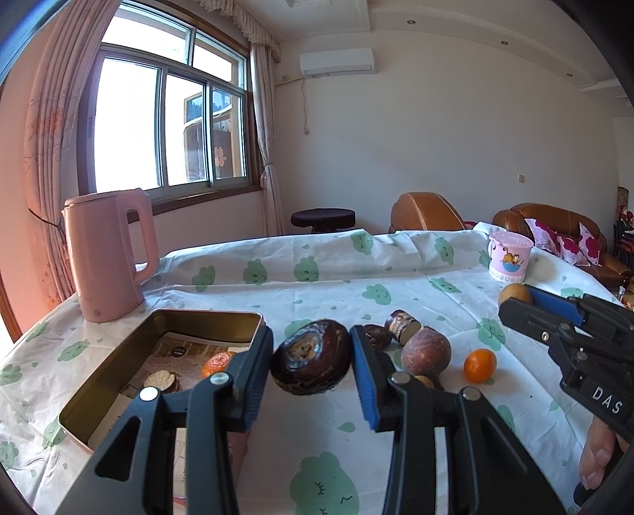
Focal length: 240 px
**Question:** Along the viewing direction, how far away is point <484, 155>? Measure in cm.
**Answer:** Roughly 191.2 centimeters.

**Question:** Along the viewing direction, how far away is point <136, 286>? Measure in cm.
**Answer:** Roughly 35.8 centimeters.

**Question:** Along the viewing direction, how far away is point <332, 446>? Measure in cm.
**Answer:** Roughly 14.7 centimeters.

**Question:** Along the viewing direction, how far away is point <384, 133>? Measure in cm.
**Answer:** Roughly 213.5 centimeters.

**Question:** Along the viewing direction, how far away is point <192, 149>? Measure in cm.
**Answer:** Roughly 150.0 centimeters.

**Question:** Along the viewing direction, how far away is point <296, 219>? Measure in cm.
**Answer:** Roughly 211.7 centimeters.

